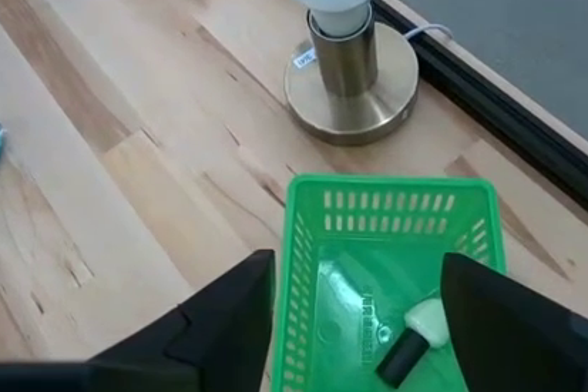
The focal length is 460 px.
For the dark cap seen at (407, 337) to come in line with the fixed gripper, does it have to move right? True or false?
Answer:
false
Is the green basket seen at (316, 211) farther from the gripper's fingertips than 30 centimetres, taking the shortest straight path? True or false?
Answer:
false
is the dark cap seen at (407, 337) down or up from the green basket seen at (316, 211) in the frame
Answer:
down
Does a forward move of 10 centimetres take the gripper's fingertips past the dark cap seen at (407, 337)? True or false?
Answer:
false
